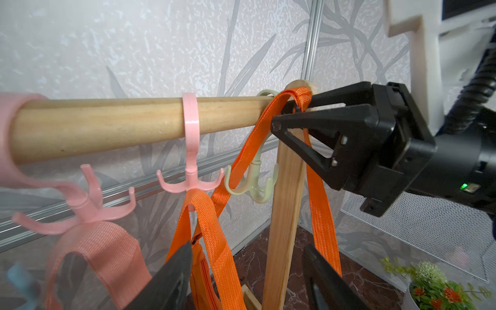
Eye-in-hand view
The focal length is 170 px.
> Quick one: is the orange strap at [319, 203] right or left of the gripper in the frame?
right
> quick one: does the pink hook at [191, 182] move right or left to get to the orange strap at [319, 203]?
right
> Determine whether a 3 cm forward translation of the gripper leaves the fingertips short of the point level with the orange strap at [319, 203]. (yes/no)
yes
